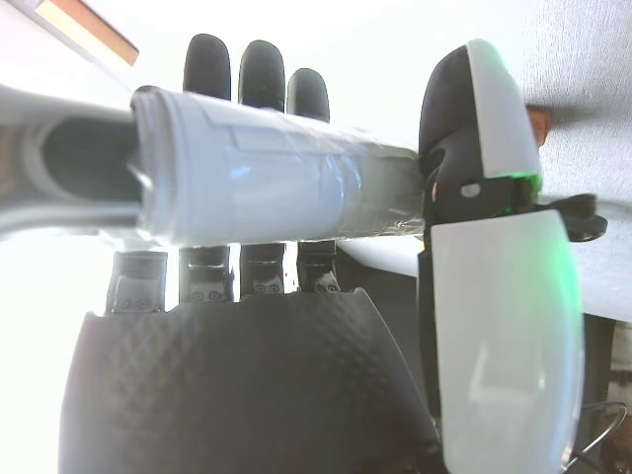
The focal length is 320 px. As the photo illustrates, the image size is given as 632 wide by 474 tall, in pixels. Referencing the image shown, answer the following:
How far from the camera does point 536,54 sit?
141mm

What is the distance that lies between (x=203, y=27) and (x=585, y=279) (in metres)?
0.490

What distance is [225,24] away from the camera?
0.192 meters

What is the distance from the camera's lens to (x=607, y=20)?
0.383 feet

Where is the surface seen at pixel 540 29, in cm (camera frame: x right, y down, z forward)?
(9.8, -9.9, 13.0)

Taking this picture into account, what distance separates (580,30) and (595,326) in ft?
3.486

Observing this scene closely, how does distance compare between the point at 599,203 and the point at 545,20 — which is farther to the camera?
the point at 599,203

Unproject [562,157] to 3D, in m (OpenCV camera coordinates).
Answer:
(0.160, -0.063, 0.197)

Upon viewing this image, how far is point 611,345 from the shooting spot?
0.887m

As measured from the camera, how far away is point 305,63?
20.2cm

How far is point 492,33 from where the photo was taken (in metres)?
0.140

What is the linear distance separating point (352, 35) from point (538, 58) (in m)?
0.095

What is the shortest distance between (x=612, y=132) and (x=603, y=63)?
50mm

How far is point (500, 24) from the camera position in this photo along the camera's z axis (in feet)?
0.441

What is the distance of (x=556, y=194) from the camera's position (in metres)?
0.235

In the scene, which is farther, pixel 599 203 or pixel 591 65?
pixel 599 203

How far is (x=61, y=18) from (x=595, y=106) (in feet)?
1.146

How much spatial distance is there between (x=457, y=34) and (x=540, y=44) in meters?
0.038

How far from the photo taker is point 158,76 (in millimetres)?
280

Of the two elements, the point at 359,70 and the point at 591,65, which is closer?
the point at 591,65

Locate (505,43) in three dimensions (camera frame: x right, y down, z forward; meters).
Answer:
(0.089, -0.100, 0.142)
